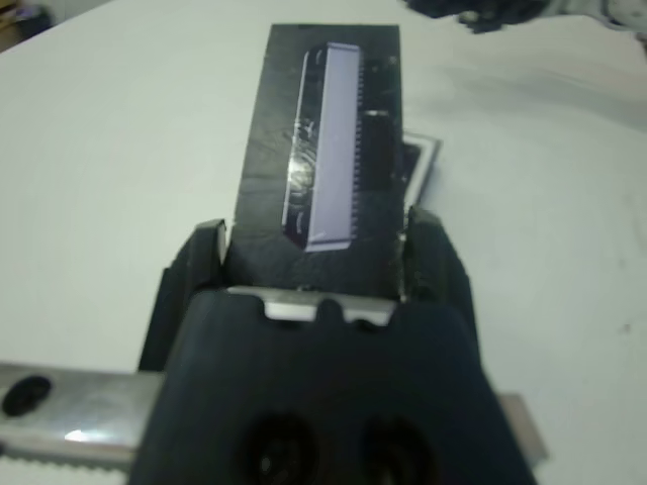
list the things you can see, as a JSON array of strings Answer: ["black gripper", "dark rectangular piece with a lilac and black picture", "dark piece with a pale border", "toothed metal bar", "white surface", "dark mechanical part at the top"]
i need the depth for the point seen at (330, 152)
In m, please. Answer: 0.109m
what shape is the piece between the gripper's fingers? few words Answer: flat-faced rectangle
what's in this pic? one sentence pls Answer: A black robot gripper is holding a dark card or block with a picture of a long, lilac-and-black object on it, above a white surface.
